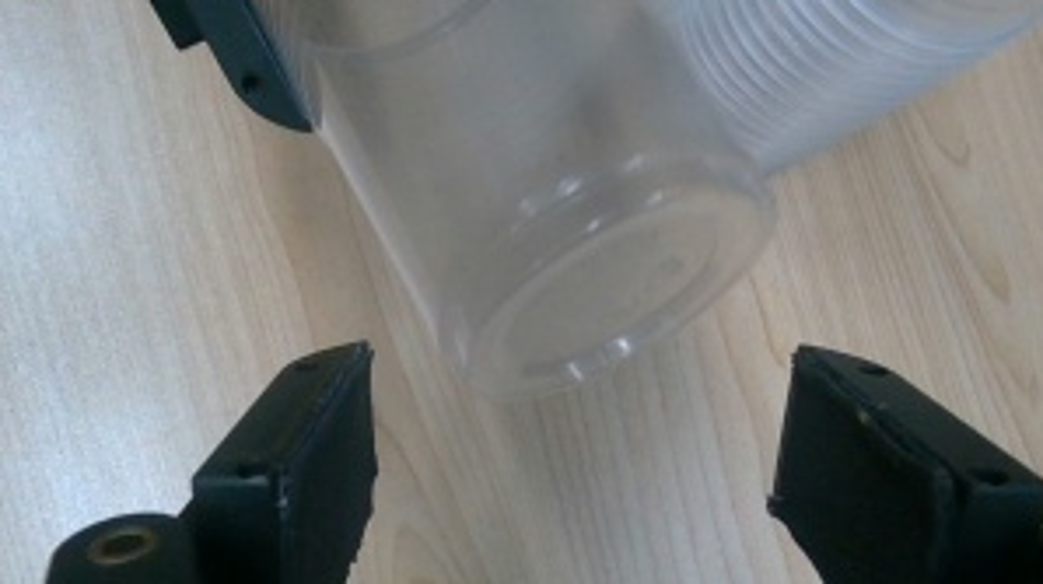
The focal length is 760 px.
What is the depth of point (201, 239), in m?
0.205
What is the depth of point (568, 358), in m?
0.114
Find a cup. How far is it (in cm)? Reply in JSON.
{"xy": [551, 173], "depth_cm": 9.5}
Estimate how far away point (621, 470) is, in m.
0.227
